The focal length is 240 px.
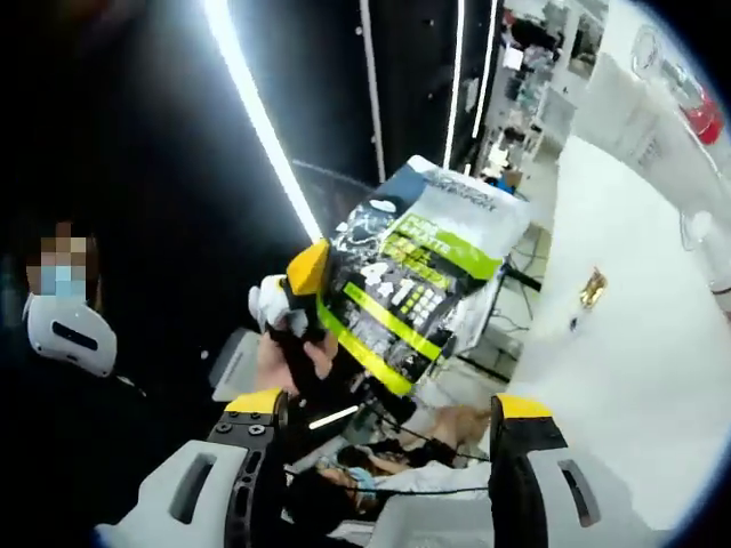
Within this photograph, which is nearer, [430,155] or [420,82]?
[420,82]

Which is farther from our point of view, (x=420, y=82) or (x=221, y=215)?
(x=420, y=82)

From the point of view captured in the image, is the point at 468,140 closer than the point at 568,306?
No

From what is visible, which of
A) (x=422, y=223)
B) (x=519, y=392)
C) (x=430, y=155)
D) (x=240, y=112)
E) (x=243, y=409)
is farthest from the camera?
(x=430, y=155)

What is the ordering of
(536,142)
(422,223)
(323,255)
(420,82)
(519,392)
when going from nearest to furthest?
(422,223), (323,255), (519,392), (536,142), (420,82)

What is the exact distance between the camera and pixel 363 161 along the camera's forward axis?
10.456ft

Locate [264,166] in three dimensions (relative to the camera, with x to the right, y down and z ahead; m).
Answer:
(-1.113, -1.137, 1.931)

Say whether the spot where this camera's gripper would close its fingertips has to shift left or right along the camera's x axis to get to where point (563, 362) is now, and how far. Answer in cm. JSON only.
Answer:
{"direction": "right", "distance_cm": 27.6}

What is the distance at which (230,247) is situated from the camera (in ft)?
6.745

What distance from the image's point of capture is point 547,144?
1649 mm

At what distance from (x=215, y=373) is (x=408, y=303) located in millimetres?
3005

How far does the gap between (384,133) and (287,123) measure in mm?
1605

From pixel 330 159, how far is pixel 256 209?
114.7 centimetres

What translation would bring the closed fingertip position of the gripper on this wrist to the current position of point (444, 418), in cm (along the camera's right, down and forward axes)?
(41.7, 83.3, 125.1)

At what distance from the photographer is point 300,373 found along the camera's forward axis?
0.805 feet

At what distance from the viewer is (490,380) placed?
5.062ft

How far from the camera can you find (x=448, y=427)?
1319mm

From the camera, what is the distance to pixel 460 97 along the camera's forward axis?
12.262 ft

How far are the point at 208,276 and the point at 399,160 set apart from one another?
3.349 metres

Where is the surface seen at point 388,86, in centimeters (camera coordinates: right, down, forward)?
(12.0, -270.5, 247.5)

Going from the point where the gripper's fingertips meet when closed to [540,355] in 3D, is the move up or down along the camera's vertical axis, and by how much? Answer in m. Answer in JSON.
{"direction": "down", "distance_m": 0.084}

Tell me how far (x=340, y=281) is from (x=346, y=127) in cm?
311.1

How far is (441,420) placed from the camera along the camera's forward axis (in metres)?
1.374

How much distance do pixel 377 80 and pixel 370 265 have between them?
335.9cm

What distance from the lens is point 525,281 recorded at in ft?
2.398

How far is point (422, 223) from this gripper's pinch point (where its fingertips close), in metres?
0.099

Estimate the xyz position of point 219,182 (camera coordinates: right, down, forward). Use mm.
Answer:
(-1398, -892, 1629)
